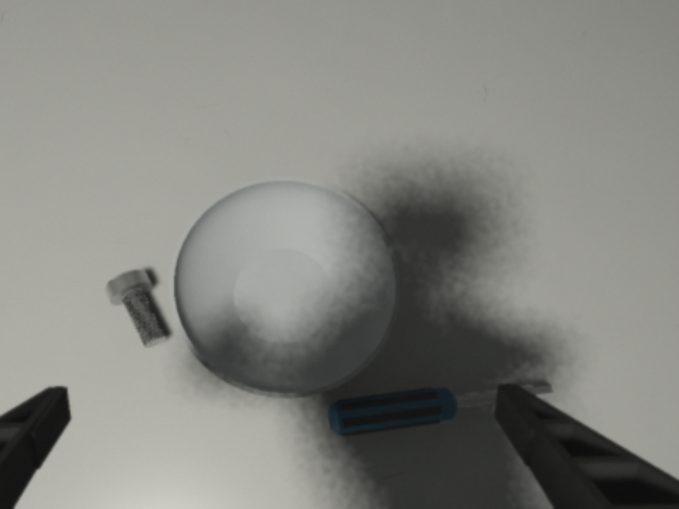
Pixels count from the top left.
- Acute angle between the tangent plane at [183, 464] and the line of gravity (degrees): 90 degrees
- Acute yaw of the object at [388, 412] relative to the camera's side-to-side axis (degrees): 10 degrees
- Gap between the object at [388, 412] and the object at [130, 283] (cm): 9.1 centimeters
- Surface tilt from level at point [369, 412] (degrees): 7 degrees
